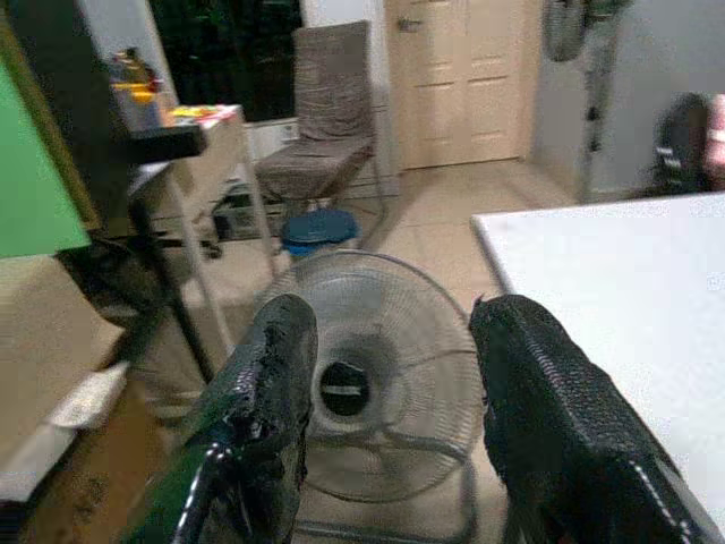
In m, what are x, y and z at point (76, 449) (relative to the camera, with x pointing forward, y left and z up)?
(0.496, 0.304, -0.190)

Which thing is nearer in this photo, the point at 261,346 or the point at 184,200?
the point at 261,346

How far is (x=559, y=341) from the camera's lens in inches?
2.98

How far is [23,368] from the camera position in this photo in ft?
1.408

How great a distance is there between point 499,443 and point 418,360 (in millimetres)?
671

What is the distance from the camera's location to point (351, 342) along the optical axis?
0.776m

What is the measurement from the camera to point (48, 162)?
444 mm

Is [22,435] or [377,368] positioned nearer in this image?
[22,435]

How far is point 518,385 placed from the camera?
0.247 feet

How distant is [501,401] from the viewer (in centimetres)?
8.2

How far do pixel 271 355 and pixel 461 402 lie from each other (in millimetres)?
695

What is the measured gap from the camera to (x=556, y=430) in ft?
0.208

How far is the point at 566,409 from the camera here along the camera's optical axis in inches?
2.47

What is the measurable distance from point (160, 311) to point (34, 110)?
1.205ft

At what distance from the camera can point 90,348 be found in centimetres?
50.8

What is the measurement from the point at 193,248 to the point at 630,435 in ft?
2.932

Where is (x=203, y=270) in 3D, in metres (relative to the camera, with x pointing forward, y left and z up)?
(0.903, 0.308, 0.002)

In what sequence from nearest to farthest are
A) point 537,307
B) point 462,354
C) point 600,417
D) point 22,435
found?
point 600,417, point 537,307, point 22,435, point 462,354

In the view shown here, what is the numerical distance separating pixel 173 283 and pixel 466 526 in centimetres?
66.9

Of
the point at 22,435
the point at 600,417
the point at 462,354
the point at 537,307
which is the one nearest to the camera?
the point at 600,417

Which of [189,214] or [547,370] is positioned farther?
[189,214]

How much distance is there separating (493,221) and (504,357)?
1.255ft

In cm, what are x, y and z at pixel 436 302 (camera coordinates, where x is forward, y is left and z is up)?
(72.4, -11.8, -4.8)
